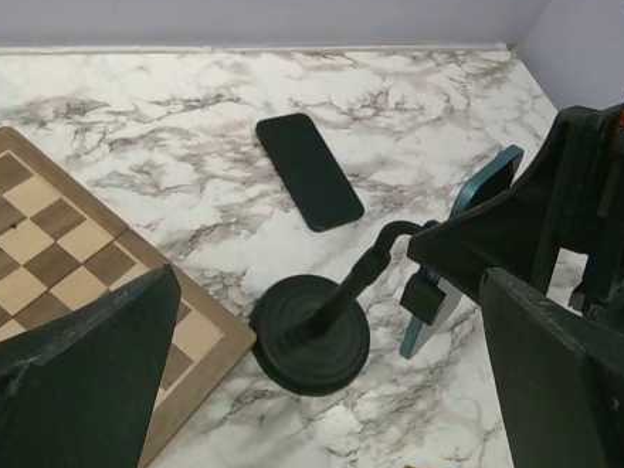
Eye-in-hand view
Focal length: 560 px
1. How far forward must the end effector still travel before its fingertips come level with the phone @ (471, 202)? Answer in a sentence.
Only counting the approach direction, the phone @ (471, 202) is forward of the fingertip plane by 10.6 cm.
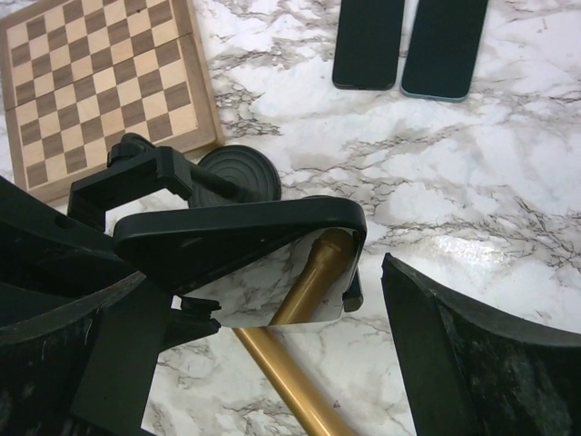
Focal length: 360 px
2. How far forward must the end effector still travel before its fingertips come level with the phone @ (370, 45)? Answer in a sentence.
Only counting the approach direction, the phone @ (370, 45) is forward of the fingertip plane by 32.3 cm.
